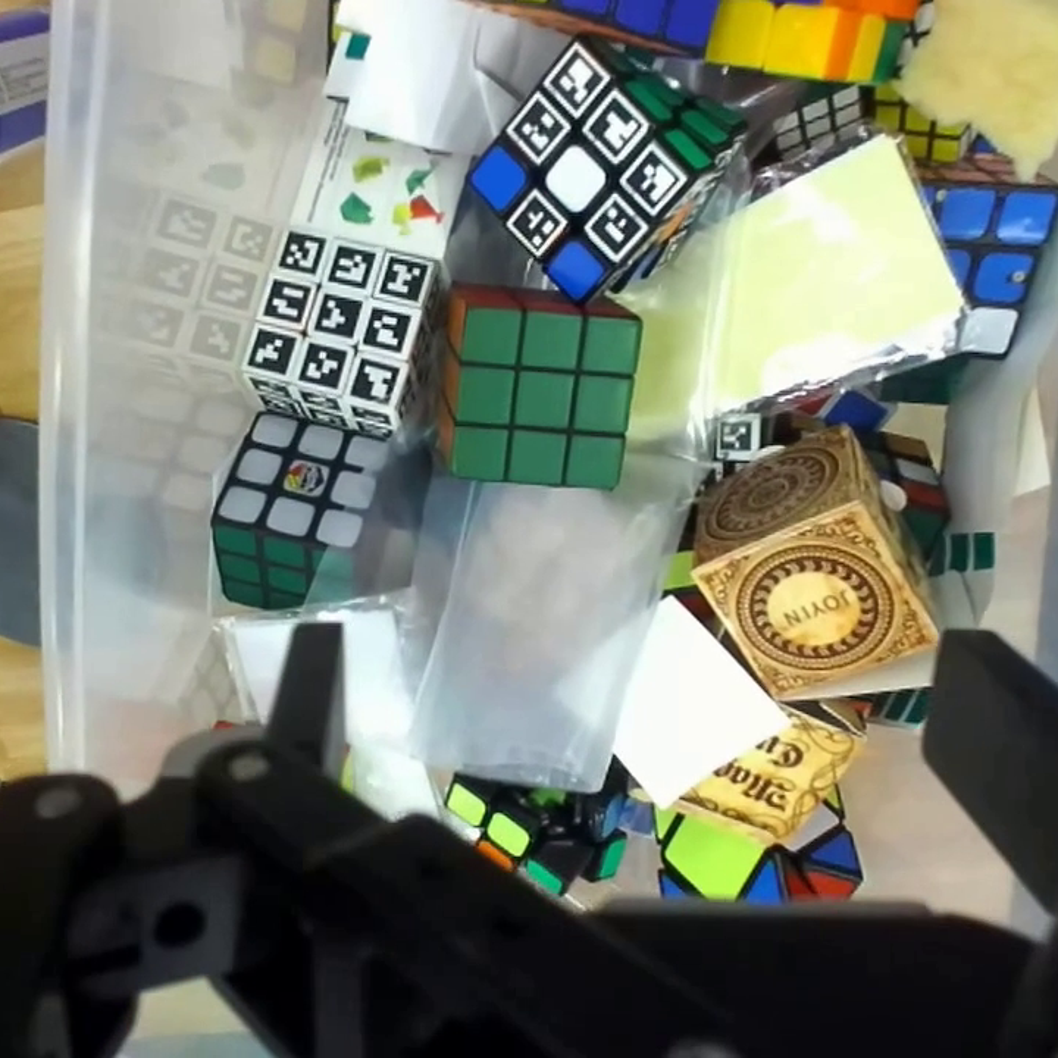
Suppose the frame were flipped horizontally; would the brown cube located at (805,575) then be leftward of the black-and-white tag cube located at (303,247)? yes
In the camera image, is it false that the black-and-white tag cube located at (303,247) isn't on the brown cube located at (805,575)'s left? yes
